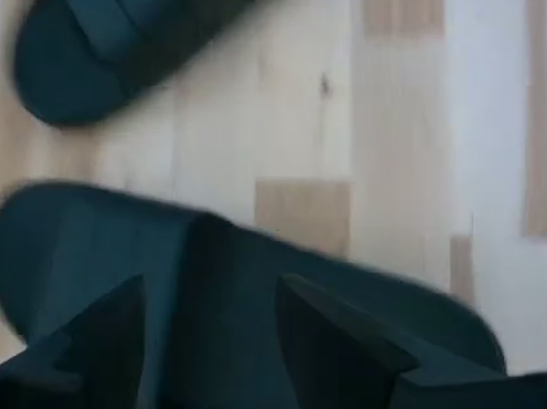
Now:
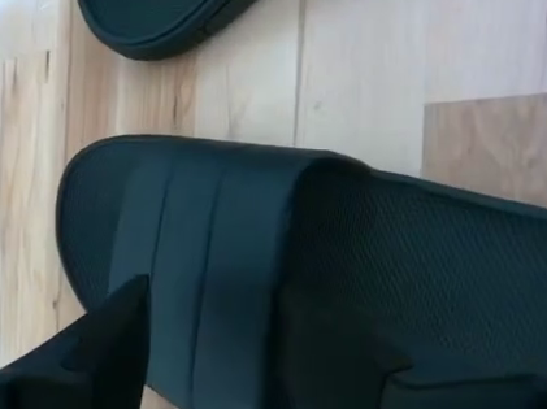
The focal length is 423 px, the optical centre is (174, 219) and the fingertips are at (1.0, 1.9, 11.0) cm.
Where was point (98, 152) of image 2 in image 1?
[29, 194]
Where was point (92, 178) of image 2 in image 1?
[24, 215]
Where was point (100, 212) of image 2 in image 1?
[30, 243]
